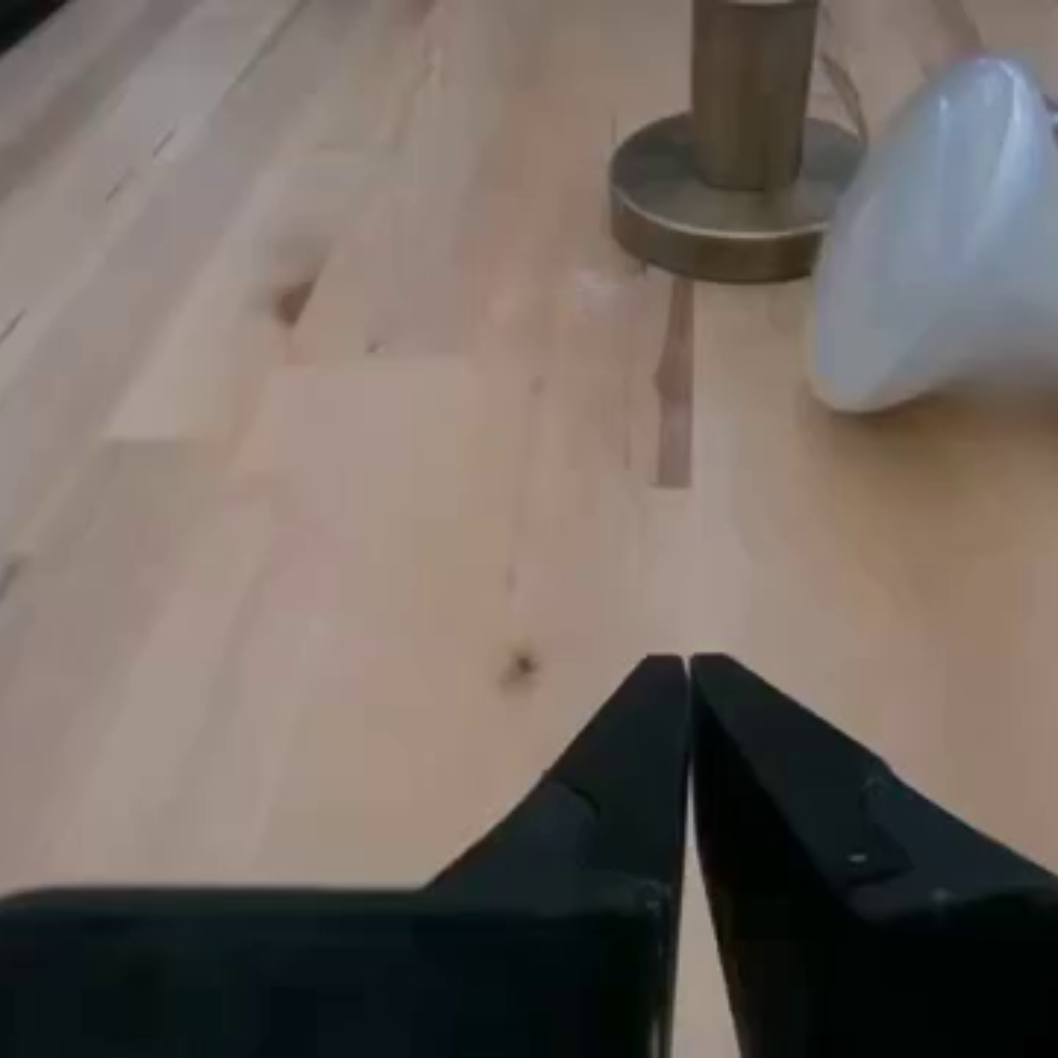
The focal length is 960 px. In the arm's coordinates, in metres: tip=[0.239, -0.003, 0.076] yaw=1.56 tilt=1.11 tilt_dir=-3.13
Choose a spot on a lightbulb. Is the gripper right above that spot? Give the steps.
Lightbulb: pixel (983, 295)
Going straight down, the gripper lands at: (682, 984)
Error right in the image ≈ 0.075 m
Error up in the image ≈ 0.130 m
Image right, in the arm's axes = (cos(yaw), sin(yaw)) = (cos(1.56), sin(1.56)) = (0.011, 1.000)
Image up, in the arm's axes = (-sin(yaw), cos(yaw)) = (-1.000, 0.011)
Move = error right × image right + error up × image up = 0.075 × (0.011, 1.000) + 0.130 × (-1.000, 0.011) = (-0.129, 0.076) m
Goal = tip + move = (0.239, -0.003) + (-0.129, 0.076) = (0.110, 0.073) m
Distance to move = √((-0.129)² + 0.076²) = 0.150 m
Lined up (within 0.02 m)? 0.150 ≥ 0.02, so no
